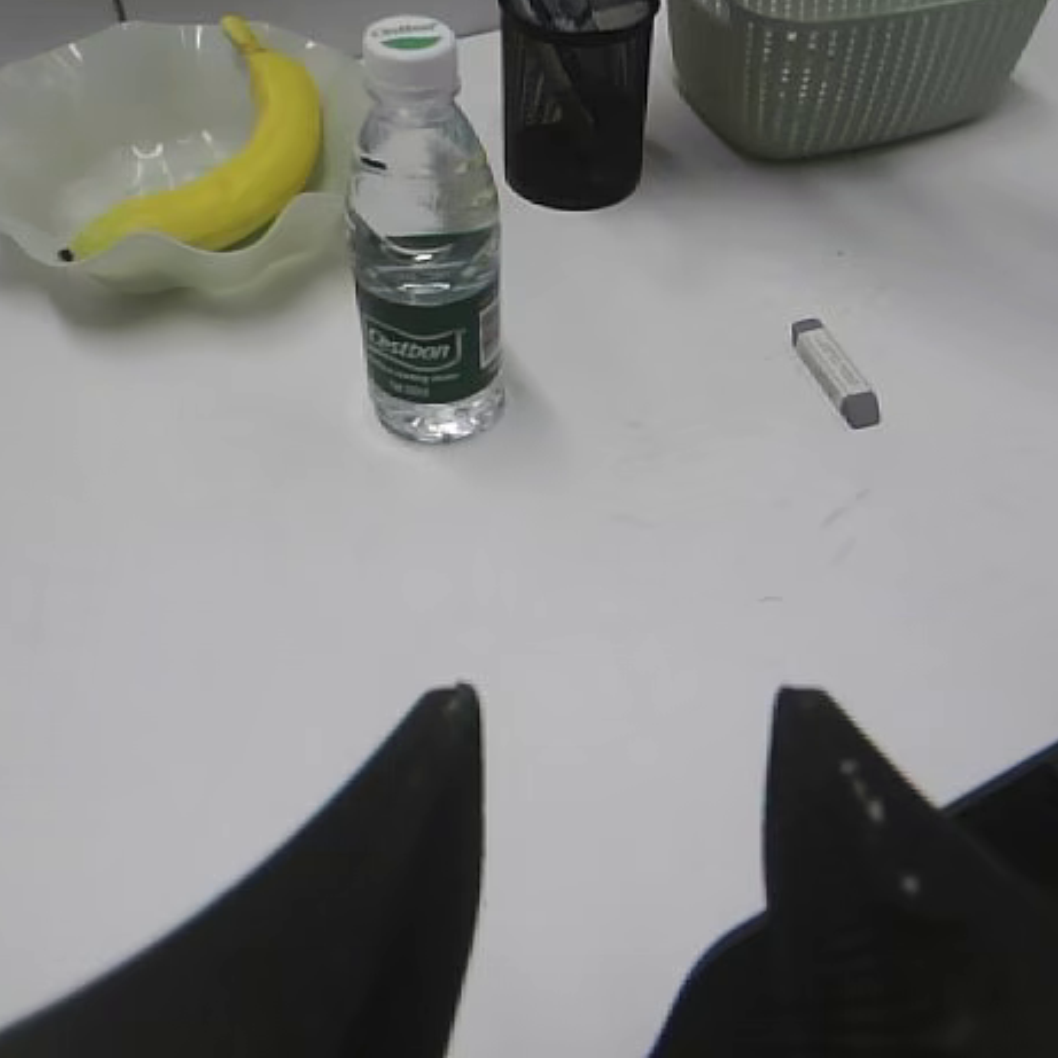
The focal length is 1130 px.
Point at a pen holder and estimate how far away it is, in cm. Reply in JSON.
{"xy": [577, 83], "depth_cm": 56.0}
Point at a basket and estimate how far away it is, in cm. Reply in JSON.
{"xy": [806, 53], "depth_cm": 58.9}
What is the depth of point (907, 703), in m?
0.410
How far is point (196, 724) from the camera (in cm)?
39.0
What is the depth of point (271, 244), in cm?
53.4
